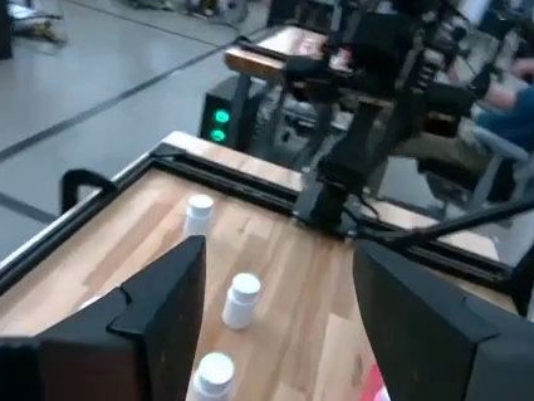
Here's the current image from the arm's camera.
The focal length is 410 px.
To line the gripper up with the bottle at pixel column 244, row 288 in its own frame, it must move 240 millimetres down.
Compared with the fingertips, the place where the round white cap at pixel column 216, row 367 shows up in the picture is lower.
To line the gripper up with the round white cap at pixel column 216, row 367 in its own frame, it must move 259 millimetres down.
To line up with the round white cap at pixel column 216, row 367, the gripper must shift left.
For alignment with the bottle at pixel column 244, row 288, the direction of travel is left.
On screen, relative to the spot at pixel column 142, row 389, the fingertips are higher.
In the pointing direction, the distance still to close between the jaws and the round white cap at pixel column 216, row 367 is 233 millimetres.
